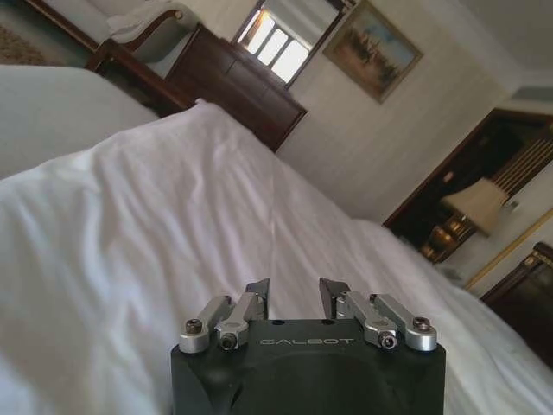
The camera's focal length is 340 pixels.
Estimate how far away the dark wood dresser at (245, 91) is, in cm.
289.5
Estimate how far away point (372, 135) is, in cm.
361.2
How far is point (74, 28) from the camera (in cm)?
253.2
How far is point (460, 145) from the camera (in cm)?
360.4
